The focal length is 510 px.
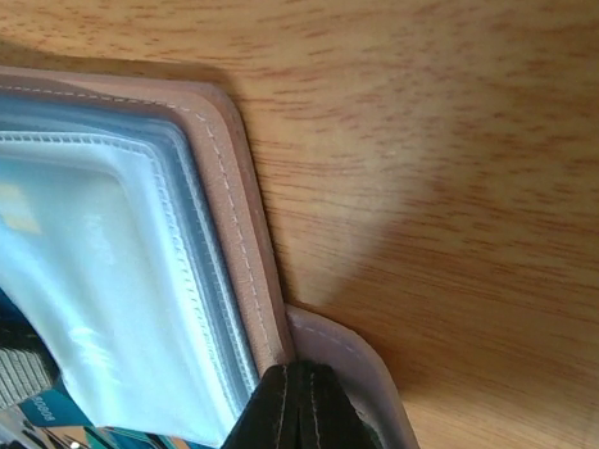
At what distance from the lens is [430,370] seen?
7.9 cm

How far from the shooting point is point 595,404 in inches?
2.55

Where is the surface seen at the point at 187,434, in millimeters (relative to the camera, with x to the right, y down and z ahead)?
(-28, 52, 126)

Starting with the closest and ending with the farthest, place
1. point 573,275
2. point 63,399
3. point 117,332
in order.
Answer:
point 573,275 < point 117,332 < point 63,399

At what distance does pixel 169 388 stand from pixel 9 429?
49.7cm

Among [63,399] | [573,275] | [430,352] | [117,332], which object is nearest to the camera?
[573,275]

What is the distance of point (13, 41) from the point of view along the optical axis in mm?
84

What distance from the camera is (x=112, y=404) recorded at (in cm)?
12.9

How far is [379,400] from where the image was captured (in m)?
0.09

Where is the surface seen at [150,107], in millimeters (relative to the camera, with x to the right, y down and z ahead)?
(-21, -17, 72)

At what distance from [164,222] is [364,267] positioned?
0.105ft

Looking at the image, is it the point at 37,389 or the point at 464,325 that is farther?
the point at 37,389

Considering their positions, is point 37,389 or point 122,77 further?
point 37,389

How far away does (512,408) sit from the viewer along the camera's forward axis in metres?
0.07

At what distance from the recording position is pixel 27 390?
0.396 feet

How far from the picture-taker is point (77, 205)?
0.09 metres

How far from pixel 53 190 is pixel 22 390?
60mm

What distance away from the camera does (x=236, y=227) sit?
0.08 meters

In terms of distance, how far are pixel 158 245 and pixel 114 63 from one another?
29 mm

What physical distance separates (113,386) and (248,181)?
3.14 inches

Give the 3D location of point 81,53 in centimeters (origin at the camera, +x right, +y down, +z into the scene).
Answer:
(-3.3, -2.6, 7.6)

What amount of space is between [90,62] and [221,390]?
0.217 ft

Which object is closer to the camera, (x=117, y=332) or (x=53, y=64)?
(x=53, y=64)
